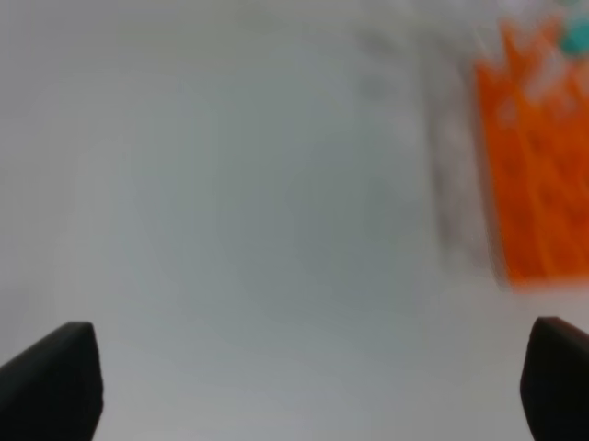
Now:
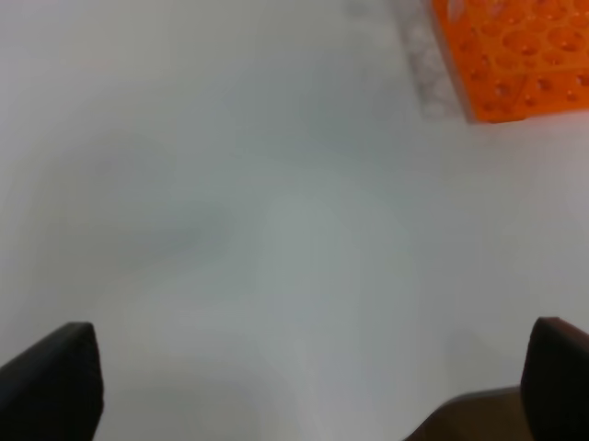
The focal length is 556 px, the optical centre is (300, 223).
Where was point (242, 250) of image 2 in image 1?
out of view
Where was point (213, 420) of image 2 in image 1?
out of view
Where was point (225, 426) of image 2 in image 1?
out of view
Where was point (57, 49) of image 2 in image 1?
out of view
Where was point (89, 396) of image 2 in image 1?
on the gripper
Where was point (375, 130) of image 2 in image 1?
[410, 334]
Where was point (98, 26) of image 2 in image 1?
[29, 110]
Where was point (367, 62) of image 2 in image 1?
[409, 207]
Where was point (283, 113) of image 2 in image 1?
[287, 295]
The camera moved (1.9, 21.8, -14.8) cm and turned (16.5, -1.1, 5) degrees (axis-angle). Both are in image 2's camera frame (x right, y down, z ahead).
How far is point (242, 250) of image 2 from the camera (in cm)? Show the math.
In image 1: out of view, so can't triangulate
Depth ≈ 37.4 cm
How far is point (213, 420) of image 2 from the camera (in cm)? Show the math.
In image 1: out of view, so can't triangulate
Depth ≈ 31.3 cm
